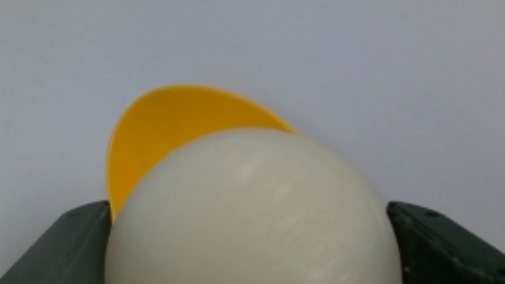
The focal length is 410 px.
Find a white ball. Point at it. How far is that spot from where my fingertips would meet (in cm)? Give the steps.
Where the fingertips would meet: pixel (244, 225), depth ~ 11.2 cm
White ball: pixel (253, 262), depth ~ 7.3 cm
Ahead = object depth - fingertip depth = 7.3 - 11.2 = -3.9 cm
Right of the fingertips ~ -0.1 cm
Down from the fingertips ~ 0.4 cm
Distance = sqrt(ahead**2 + right**2 + down**2) = sqrt((-3.9)**2 + (-0.1)**2 + 0.4**2) = 3.9 cm
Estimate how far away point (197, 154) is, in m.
0.09
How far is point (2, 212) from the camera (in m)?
0.21
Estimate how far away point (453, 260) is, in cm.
7.2
